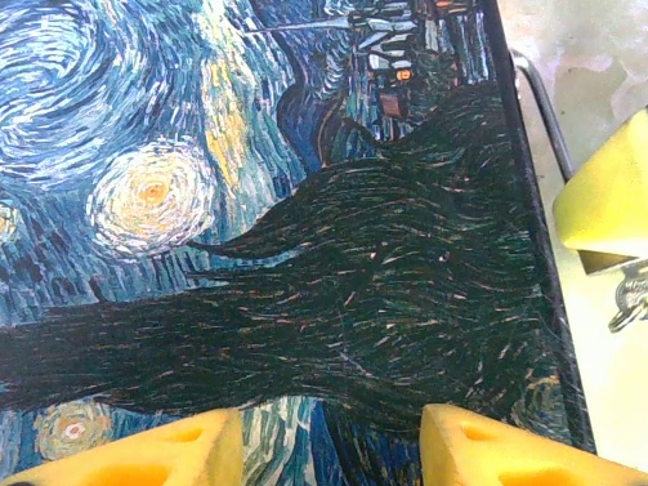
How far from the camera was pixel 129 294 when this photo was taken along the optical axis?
11.5 cm

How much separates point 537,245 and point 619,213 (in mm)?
39

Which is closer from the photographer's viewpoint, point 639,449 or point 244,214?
point 244,214

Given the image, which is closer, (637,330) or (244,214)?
(244,214)

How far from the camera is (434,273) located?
0.343 ft

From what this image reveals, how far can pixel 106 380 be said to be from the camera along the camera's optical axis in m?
0.11

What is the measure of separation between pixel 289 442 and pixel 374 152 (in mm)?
69

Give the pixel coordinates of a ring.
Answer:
(635,299)

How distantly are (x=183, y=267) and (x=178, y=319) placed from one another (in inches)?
0.48

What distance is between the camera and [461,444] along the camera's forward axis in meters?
0.07

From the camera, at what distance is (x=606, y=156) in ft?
0.44

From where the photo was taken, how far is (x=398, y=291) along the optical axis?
4.07 inches

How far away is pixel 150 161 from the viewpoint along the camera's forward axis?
12.9cm

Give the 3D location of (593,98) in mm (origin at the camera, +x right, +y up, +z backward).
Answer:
(121, 65, -226)

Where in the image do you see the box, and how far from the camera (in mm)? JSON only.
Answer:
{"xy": [233, 194], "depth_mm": 123}

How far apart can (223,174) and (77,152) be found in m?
0.04

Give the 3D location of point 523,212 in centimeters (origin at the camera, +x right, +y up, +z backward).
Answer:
(4.3, 0.7, -10.9)

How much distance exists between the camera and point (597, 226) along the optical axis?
0.14 metres

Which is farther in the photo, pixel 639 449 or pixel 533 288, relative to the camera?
pixel 639 449
